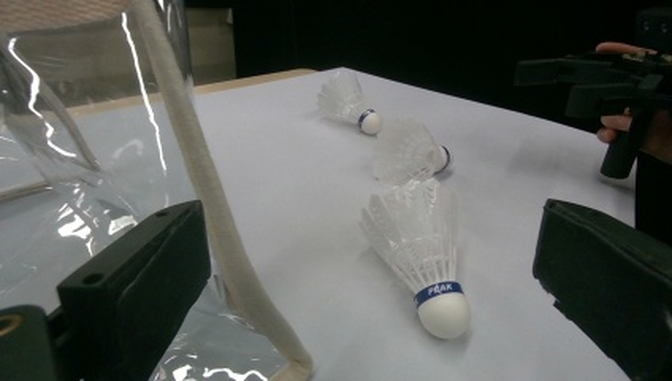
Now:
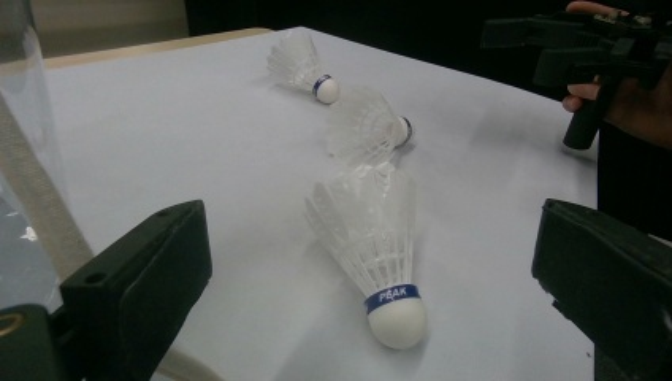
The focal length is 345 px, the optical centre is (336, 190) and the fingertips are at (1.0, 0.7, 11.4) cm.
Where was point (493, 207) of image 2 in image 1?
[530, 227]
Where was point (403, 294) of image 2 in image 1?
[449, 289]
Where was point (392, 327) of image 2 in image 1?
[439, 318]
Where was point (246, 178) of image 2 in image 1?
[302, 197]
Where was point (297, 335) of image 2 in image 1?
[355, 324]
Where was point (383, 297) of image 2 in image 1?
[431, 291]
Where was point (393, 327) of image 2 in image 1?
[440, 318]
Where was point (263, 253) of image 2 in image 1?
[322, 258]
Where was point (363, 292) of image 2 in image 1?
[413, 290]
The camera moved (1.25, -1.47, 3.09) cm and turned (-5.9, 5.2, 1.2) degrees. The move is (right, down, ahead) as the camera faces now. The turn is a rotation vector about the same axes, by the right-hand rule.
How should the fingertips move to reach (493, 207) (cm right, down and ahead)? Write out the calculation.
Match in image 1: (530, 227)
Lens distortion: small
Without the rotation = (530, 227) rotated by (5.9, -5.2, -1.2) degrees = (490, 187)
Shift in y = 187 - 207 = -20 px
Pixels from centre = 187 - 190 = -3 px
Depth = (focal length × move down - pixels from centre × move ahead) / shift = (345 × (-1.47) - (-3) × 3.09) / (-20) = (-507.15 - (-9.27)) / (-20) = -497.88 / (-20) = 24.9 cm
Right of the camera = (x - centre x) × depth / focal length = (493 - 336) × 24.9 / 345 = 11.3 cm
Down from the camera = (y - centre y) × depth / focal length = (207 - 190) × 24.9 / 345 = 1.2 cm
Offset = (right, down, depth) - fingertips = (11.3, 1.2, 24.9) - (1.0, 0.7, 11.4) = (10.3, 0.5, 13.5) cm
Would the fingertips close on that exact spot? no
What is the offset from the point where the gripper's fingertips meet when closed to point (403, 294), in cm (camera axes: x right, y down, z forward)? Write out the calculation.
Match in image 1: (449, 289)
Lens distortion: small
Without the rotation = (449, 289) rotated by (5.9, -5.2, -1.2) degrees = (415, 248)
Shift in y = 248 - 294 = -46 px
Pixels from centre = 248 - 190 = 58 px
Depth = (focal length × move down - pixels from centre × move ahead) / shift = (345 × (-1.47) - 58 × 3.09) / (-46) = (-507.15 - 179.22) / (-46) = -686.37 / (-46) = 14.9 cm
Right of the camera = (x - centre x) × depth / focal length = (403 - 336) × 14.9 / 345 = 2.9 cm
Down from the camera = (y - centre y) × depth / focal length = (294 - 190) × 14.9 / 345 = 4.5 cm
Offset = (right, down, depth) - fingertips = (2.9, 4.5, 14.9) - (1.0, 0.7, 11.4) = (1.9, 3.8, 3.5) cm
Would the fingertips close on that exact spot? no
